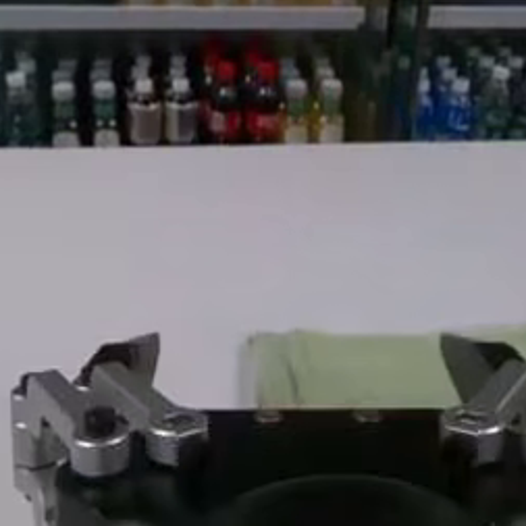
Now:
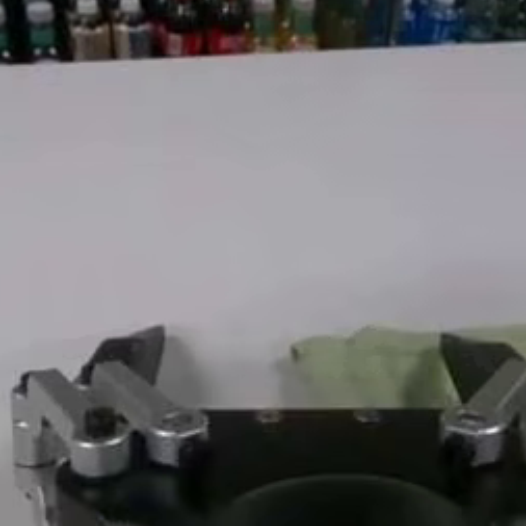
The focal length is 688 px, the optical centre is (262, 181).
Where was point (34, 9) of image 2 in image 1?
[99, 87]
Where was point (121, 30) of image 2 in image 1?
[172, 107]
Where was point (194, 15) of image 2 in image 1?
[235, 96]
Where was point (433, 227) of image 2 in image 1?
[356, 270]
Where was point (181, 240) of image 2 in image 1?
[185, 268]
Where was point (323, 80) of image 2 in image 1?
[304, 164]
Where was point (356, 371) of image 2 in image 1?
[282, 351]
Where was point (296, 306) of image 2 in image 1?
[252, 312]
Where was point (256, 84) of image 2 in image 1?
[254, 165]
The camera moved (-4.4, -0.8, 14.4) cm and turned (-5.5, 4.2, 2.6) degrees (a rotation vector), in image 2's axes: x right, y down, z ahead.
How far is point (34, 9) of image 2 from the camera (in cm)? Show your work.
Match in image 1: (99, 87)
Lens distortion: small
With the camera's turn undone = (99, 87) rotated by (5.5, -4.2, -2.6) degrees = (35, 25)
Parallax in y = 25 - 9 = 16 px
Pixels from centre = 25 - 181 = -156 px
Depth = (focal length * move down - pixels from centre * move ahead) / parallax = (688 * (-0.8) - (-156) * 14.4) / 16 = (-550.4 - (-2246.4)) / 16 = 1696 / 16 = 106.0 cm
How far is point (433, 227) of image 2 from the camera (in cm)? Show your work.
Match in image 1: (356, 270)
Lens distortion: small
With the camera's turn undone = (356, 270) rotated by (5.5, -4.2, -2.6) degrees = (307, 200)
Parallax in x = 307 - 433 = -126 px
Pixels from centre = 307 - 262 = 45 px
Depth = (focal length * move right - pixels from centre * move ahead) / parallax = (688 * (-4.4) - 45 * 14.4) / (-126) = (-3027.2 - 648) / (-126) = -3675.2 / (-126) = 29.2 cm
